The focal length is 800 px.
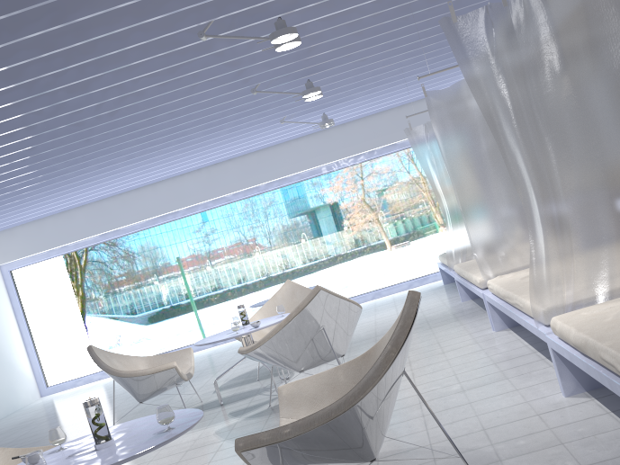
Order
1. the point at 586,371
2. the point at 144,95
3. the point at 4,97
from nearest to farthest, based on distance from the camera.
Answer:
the point at 586,371
the point at 4,97
the point at 144,95

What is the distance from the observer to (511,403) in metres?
3.86

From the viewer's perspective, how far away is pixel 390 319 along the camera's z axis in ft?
27.7

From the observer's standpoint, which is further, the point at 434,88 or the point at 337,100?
the point at 434,88

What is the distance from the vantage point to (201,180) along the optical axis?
11187 millimetres

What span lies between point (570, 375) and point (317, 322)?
1.97 metres

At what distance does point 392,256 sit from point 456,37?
909 centimetres

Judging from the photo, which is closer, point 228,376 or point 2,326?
point 228,376

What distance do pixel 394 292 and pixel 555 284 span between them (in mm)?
7434

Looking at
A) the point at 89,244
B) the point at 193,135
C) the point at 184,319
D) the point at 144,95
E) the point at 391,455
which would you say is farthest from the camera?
the point at 184,319

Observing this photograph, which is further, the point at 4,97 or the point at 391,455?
the point at 4,97

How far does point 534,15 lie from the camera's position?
3.72m

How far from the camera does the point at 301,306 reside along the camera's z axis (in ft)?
17.0

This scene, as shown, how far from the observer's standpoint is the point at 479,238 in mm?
5957

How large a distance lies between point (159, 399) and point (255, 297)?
5.35 meters

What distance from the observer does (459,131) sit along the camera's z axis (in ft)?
19.5

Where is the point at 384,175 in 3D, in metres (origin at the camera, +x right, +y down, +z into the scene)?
(1.19, -0.90, 12.75)

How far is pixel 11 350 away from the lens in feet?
36.5

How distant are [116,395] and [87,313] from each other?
14.4 ft

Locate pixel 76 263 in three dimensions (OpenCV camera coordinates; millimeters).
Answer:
(-3832, 522, 13171)

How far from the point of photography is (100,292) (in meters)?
13.2

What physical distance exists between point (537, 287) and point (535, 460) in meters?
1.03

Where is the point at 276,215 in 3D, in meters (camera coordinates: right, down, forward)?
(-0.53, -0.27, 12.89)
